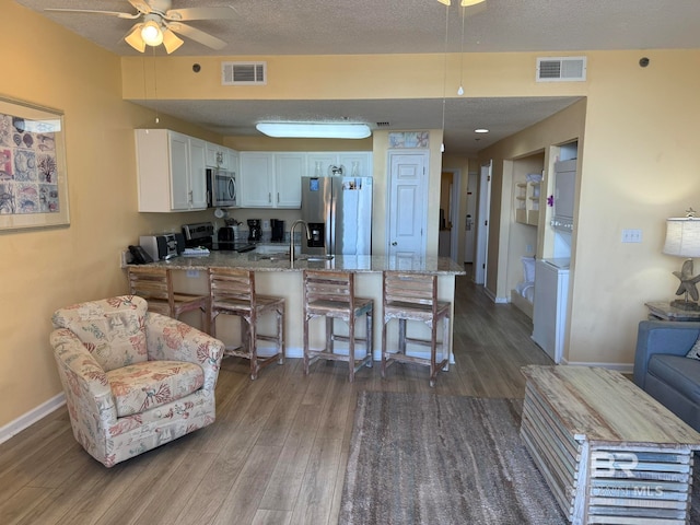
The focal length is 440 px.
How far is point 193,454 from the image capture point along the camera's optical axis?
258cm

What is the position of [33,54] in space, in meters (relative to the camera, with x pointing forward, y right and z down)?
(2.87, -2.06, -1.35)

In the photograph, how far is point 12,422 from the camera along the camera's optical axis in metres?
2.79

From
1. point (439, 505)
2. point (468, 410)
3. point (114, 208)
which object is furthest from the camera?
point (114, 208)

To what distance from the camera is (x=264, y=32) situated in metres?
3.21

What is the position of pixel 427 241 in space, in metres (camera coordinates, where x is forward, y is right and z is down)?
(5.79, 1.01, -0.28)

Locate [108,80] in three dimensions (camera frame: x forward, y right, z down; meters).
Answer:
(3.67, -2.01, -1.51)

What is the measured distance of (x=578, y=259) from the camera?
379cm

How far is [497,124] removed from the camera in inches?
194

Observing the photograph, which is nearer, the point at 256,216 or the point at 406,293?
the point at 406,293

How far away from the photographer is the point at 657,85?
3543 millimetres

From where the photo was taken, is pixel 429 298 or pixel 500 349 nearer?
pixel 429 298

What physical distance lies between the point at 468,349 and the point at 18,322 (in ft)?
12.3

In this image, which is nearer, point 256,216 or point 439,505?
point 439,505

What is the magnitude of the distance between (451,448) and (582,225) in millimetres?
2257

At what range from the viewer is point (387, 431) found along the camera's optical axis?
285 cm

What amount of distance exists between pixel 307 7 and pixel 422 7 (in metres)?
0.72

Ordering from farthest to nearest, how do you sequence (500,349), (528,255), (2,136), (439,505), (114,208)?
(528,255), (500,349), (114,208), (2,136), (439,505)

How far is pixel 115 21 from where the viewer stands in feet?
9.91

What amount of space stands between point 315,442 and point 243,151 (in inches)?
181

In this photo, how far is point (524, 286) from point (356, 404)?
358 centimetres

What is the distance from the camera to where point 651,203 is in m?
3.67

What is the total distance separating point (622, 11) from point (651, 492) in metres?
2.76
